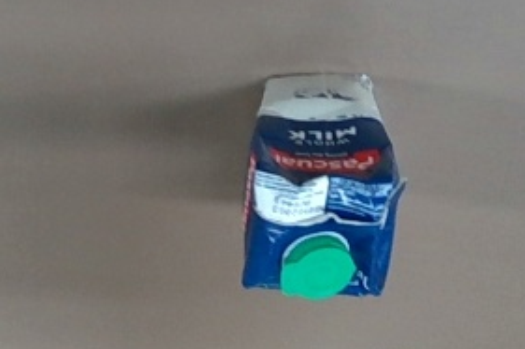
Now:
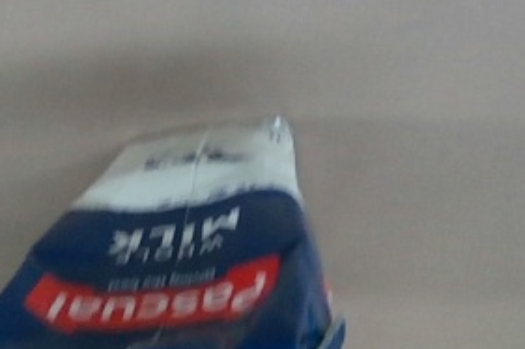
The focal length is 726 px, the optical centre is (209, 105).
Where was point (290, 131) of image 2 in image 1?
[372, 83]
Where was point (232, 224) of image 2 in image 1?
[353, 133]
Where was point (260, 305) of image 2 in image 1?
[372, 167]
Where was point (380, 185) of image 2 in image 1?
[421, 124]
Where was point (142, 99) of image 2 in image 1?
[282, 53]
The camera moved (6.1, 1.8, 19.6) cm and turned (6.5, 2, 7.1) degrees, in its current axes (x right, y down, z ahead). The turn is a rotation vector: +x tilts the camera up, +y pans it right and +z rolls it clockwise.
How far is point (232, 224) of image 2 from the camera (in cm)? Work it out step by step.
In image 1: (353, 133)
Lens distortion: small
Corrected for the turn = (353, 133) rotated by (-6.5, -2, -7.1) degrees = (336, 199)
Parallax in x = 336 − 232 = 104 px
Pixels from centre = 336 − 209 = 127 px
Depth = (focal length × move right − pixels from centre × move ahead) / parallax = (726 × 6.1 − 127 × 19.6) / 104 = (4428.6 − 2489.2) / 104 = 1939.4 / 104 = 18.6 cm
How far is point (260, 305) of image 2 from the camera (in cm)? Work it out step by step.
In image 1: (372, 167)
Lens distortion: small
Corrected for the turn = (372, 167) rotated by (-6.5, -2, -7.1) degrees = (359, 231)
Parallax in x = 359 − 260 = 99 px
Pixels from centre = 359 − 209 = 150 px
Depth = (focal length × move right − pixels from centre × move ahead) / parallax = (726 × 6.1 − 150 × 19.6) / 99 = (4428.6 − 2940) / 99 = 1488.6 / 99 = 15.0 cm
